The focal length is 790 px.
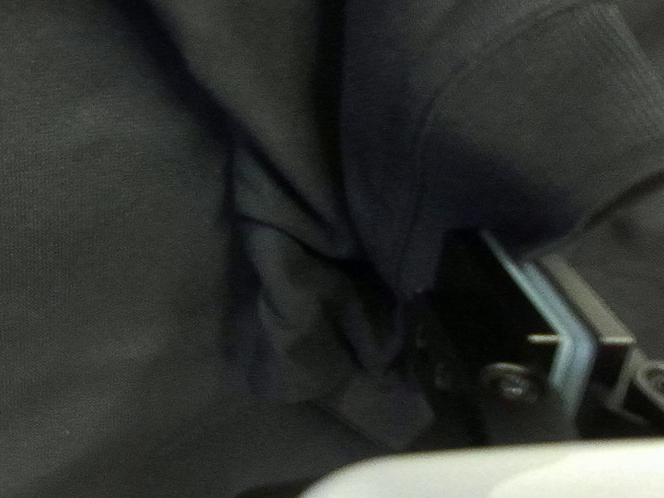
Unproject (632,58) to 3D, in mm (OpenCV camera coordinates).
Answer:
(48, -31, 143)

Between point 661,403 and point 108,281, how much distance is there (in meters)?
0.131

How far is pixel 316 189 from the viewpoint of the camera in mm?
188

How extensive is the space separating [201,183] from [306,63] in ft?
0.135

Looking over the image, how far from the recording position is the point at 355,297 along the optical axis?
209mm

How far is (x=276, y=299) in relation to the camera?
0.661ft

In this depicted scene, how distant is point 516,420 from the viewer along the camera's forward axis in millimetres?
112

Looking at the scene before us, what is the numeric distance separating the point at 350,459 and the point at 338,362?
0.217 feet

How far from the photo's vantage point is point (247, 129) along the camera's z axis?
0.177m

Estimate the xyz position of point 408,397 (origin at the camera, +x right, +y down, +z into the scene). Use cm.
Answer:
(2.2, 4.4, 24.2)

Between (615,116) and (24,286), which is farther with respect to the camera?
(24,286)

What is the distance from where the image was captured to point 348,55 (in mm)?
169

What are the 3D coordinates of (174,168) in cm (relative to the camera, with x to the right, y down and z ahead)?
(-3.9, -2.0, 19.4)

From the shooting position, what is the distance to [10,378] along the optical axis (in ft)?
0.665

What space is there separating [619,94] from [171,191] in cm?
10.1

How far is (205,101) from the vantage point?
192 mm

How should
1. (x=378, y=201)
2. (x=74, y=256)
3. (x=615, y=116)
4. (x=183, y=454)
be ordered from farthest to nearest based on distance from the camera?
(x=183, y=454)
(x=74, y=256)
(x=378, y=201)
(x=615, y=116)

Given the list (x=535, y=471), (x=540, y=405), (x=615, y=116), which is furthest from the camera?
(x=615, y=116)

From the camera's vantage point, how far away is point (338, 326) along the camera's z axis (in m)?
0.214

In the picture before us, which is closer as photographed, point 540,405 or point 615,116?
point 540,405

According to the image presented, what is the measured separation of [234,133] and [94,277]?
5.3 cm

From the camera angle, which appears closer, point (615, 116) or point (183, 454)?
point (615, 116)
